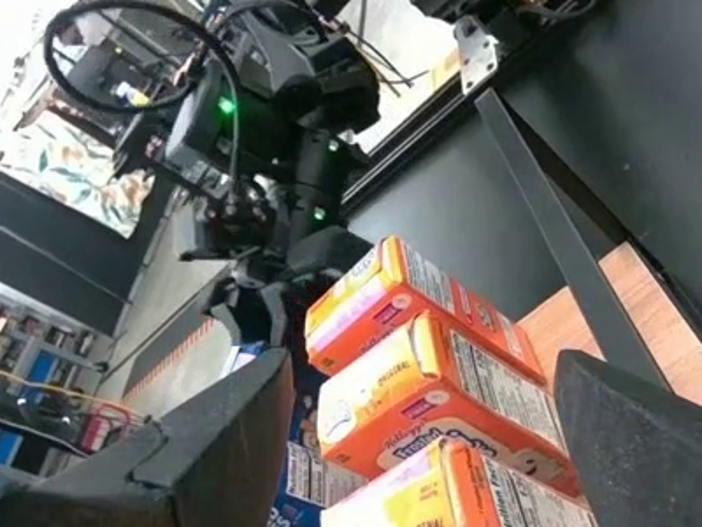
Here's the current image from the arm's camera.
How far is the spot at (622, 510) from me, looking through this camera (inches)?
Close to 3.1 in.
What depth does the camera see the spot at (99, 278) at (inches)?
210.1 in from the camera.
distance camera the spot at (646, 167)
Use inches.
About 16.0 in.
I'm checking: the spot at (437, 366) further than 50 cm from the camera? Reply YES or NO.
NO.
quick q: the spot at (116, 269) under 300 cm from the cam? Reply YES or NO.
NO.
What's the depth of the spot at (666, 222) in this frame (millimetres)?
I'd estimate 370 mm.
